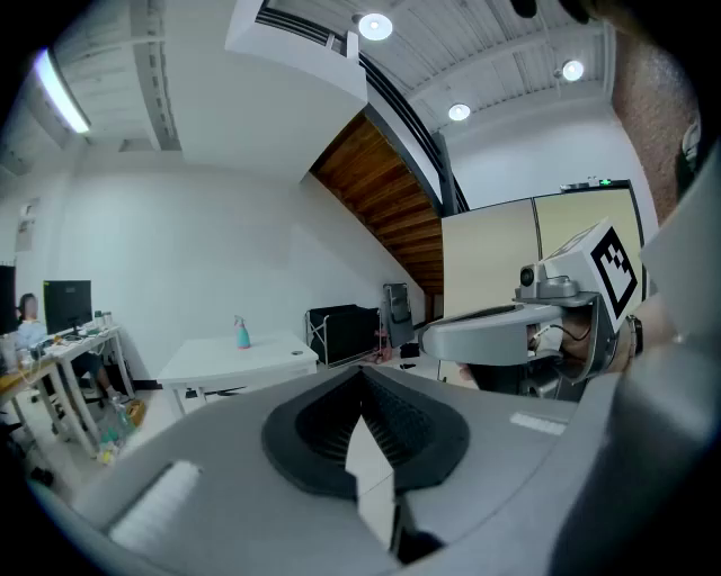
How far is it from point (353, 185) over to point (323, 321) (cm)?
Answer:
~186 cm.
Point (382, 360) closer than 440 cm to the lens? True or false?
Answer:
True.
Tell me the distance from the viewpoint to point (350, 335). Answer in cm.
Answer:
~196 cm.
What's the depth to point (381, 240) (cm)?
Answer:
~292 cm.
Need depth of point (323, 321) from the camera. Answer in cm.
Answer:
~176 cm.
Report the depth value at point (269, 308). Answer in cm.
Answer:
~184 cm.
